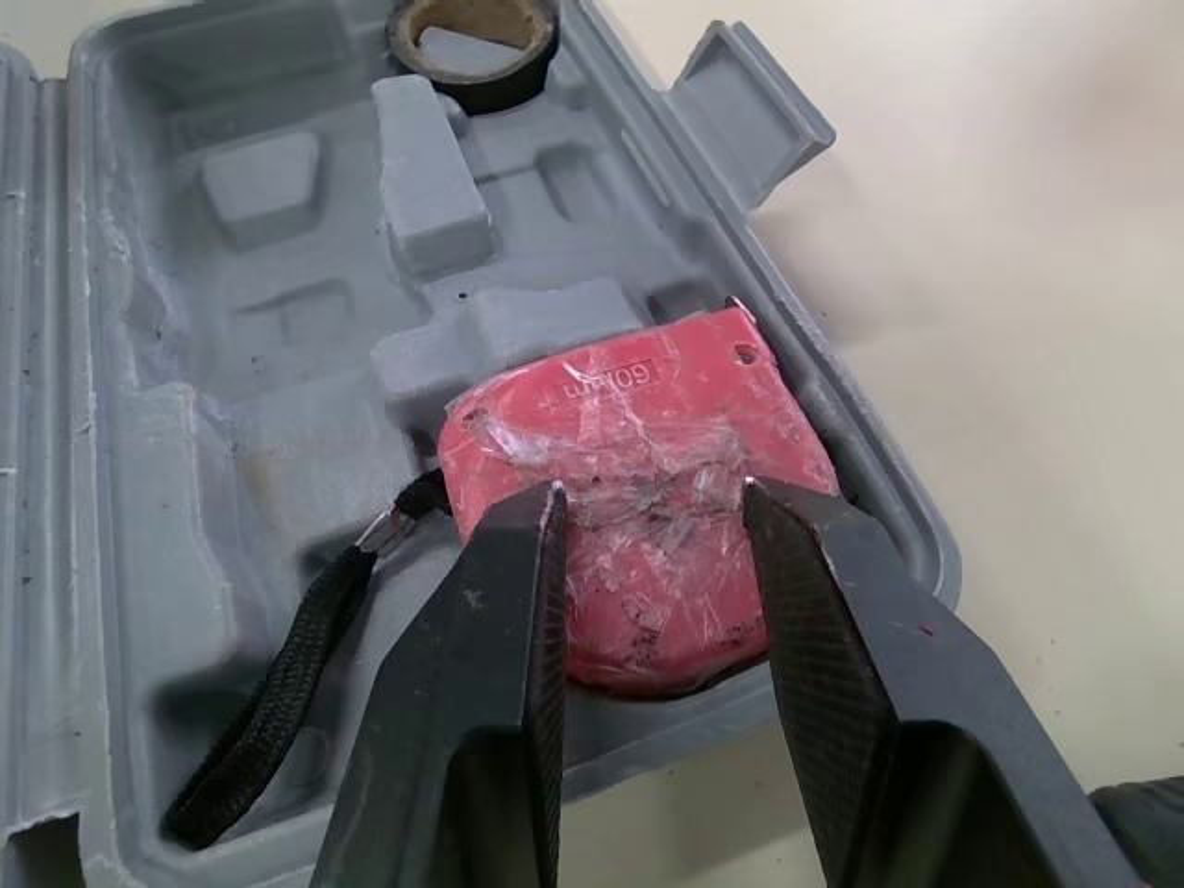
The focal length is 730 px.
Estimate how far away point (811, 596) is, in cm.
7.4
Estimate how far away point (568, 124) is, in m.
0.164
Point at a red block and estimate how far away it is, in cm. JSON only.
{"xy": [652, 424], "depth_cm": 10.9}
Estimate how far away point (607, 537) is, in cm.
10.1
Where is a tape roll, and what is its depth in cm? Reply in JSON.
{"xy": [515, 82], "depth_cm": 16.8}
